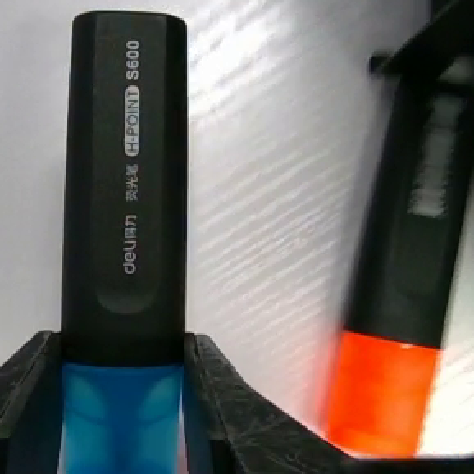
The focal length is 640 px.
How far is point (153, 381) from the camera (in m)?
0.11
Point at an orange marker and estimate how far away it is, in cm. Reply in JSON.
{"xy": [391, 341], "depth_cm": 17.1}
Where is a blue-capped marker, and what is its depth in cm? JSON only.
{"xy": [128, 99], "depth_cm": 13.0}
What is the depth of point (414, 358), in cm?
17.1
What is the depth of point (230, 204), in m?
0.19
